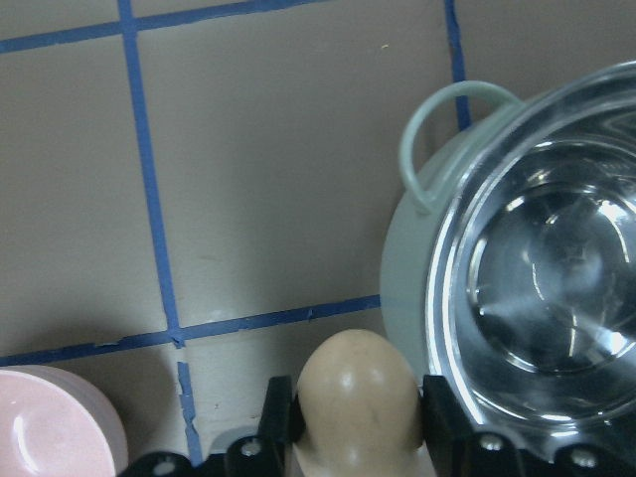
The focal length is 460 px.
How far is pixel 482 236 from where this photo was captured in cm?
31.0

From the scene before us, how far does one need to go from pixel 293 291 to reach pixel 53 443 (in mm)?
204

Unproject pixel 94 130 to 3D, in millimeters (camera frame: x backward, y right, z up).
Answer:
(-342, -170, 80)

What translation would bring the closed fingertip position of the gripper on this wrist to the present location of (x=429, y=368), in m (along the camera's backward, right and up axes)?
(-0.074, 0.043, -0.008)

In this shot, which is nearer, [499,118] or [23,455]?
[499,118]

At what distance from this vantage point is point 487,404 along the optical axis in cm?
28.0

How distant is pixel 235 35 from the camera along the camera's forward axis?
34.6 centimetres

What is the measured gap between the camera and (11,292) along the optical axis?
0.340m

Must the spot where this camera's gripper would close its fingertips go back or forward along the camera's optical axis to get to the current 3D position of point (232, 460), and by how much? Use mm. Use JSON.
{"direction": "back", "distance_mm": 53}

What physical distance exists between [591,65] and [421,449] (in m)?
0.339

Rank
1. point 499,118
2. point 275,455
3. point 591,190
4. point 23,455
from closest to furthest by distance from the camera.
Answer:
1. point 275,455
2. point 499,118
3. point 591,190
4. point 23,455

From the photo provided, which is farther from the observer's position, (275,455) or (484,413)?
(484,413)

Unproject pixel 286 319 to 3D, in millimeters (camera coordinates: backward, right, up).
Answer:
(-345, -27, -61)

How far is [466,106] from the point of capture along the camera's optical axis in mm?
351

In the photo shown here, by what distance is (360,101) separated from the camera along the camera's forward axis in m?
0.349

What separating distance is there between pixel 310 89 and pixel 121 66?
142mm

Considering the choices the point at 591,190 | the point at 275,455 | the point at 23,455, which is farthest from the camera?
the point at 23,455

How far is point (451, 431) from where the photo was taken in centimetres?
12.3

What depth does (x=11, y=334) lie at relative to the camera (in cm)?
34.0

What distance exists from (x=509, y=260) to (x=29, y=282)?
347mm

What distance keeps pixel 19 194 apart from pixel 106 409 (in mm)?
171

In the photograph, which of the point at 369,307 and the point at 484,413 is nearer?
the point at 484,413

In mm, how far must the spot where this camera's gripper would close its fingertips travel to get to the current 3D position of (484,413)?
144

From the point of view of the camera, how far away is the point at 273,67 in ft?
1.138

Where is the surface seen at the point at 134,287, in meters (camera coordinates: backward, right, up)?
(-0.343, -0.140, -0.037)

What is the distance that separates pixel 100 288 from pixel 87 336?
0.121 ft

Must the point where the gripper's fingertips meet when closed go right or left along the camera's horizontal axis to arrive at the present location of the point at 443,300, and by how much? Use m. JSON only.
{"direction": "right", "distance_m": 0.049}
